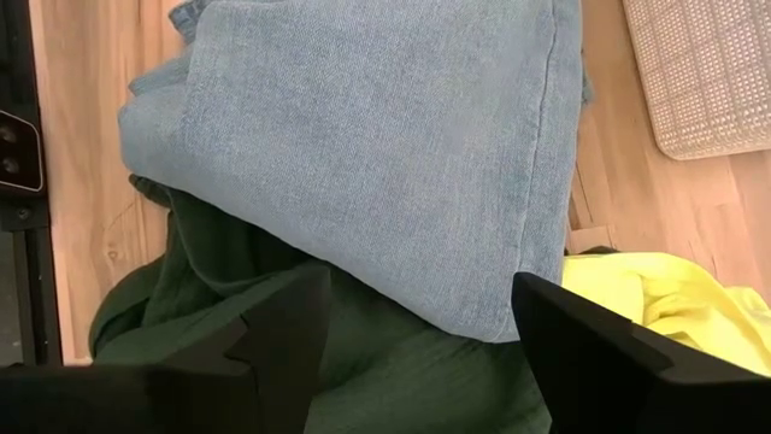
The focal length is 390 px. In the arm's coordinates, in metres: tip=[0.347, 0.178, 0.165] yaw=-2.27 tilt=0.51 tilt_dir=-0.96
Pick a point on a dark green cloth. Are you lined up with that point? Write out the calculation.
Dark green cloth: at (360, 361)
Spot straight below the gripper: (394, 281)
Offset right in the image ≈ -0.012 m
Offset up in the image ≈ -0.036 m
Image right, in the arm's axes = (cos(yaw), sin(yaw)) = (cos(-2.27), sin(-2.27)) = (-0.644, -0.765)
Image up, in the arm's axes = (-sin(yaw), cos(yaw)) = (0.765, -0.644)
Move = offset right × image right + offset up × image up = -0.012 × (-0.644, -0.765) + (-0.036) × (0.765, -0.644) = (-0.020, 0.032) m
New position = tip + move = (0.347, 0.178) + (-0.020, 0.032) = (0.327, 0.210) m
Length of the move = √((-0.020)² + 0.032²) = 0.038 m
Lined up (within 0.02 m)? 0.038 ≥ 0.02, so no
